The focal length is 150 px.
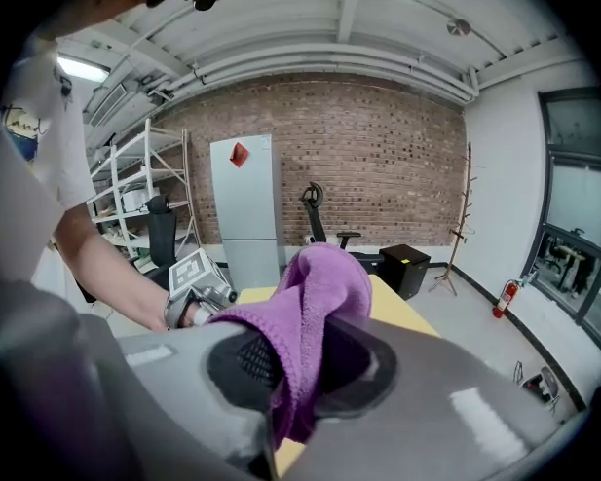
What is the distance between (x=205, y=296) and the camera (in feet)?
0.537

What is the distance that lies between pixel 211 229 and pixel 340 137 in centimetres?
197.6

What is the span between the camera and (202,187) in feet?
5.480

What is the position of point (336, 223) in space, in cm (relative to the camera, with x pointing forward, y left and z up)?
(172.9, -43.2, 20.5)

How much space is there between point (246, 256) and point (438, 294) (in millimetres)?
2130

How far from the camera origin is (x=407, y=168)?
1406 mm

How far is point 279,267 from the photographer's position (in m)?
1.340

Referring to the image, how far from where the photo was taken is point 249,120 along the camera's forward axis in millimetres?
1357

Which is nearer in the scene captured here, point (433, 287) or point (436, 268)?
point (433, 287)

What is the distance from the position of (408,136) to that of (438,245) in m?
1.562

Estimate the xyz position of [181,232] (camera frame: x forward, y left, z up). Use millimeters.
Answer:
(1846, 1749, 122)

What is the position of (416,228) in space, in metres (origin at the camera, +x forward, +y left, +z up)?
(1.640, -1.527, 0.162)

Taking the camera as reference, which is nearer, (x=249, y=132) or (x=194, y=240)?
(x=249, y=132)

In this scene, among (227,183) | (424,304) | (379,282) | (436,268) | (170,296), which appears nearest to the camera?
(170,296)

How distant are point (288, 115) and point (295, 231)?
1.341 meters

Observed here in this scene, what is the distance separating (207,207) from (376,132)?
2255mm

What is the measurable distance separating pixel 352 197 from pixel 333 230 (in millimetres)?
449

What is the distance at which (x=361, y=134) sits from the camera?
134.4 centimetres

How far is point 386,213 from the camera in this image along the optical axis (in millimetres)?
1624

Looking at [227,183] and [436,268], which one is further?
[436,268]

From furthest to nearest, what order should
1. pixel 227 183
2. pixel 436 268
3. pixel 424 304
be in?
pixel 436 268, pixel 424 304, pixel 227 183

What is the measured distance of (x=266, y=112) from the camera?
51.92 inches

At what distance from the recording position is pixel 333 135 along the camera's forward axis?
1.380m
